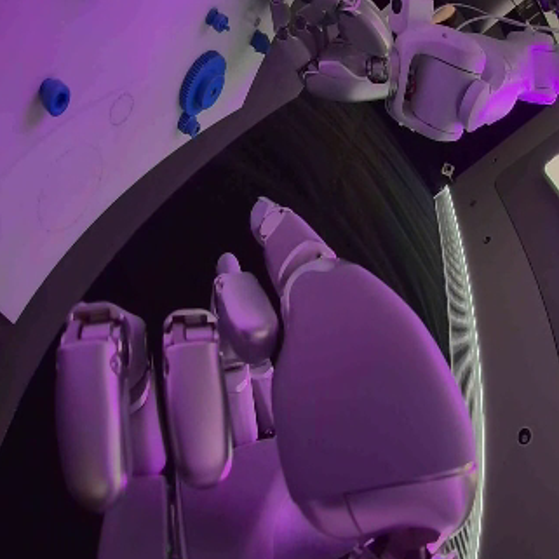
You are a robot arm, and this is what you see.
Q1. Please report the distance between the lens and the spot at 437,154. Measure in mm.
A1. 2354

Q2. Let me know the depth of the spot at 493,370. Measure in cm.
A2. 108.9

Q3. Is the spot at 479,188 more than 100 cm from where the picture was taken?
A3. yes

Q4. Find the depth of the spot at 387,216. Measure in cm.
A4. 145.5

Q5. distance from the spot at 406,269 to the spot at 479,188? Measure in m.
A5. 1.776

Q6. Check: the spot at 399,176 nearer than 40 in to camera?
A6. no

